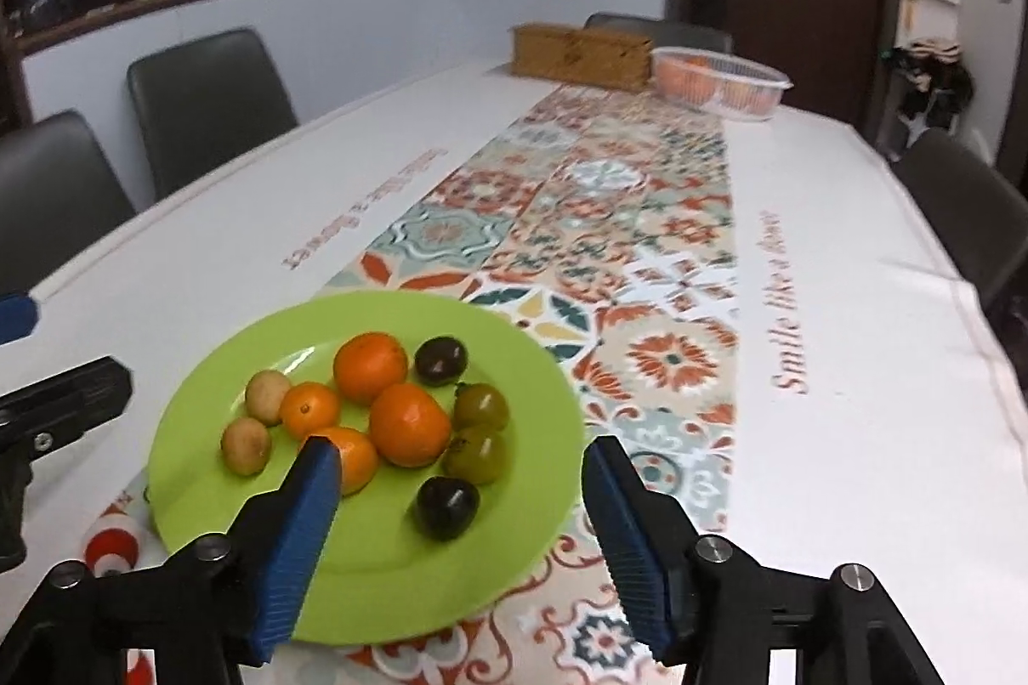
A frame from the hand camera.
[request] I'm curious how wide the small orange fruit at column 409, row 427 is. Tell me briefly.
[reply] I'd put it at 39 millimeters.
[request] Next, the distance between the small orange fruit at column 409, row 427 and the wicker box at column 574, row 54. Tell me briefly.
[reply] That's roughly 859 millimeters.
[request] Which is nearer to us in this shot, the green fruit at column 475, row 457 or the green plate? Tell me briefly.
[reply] That would be the green plate.
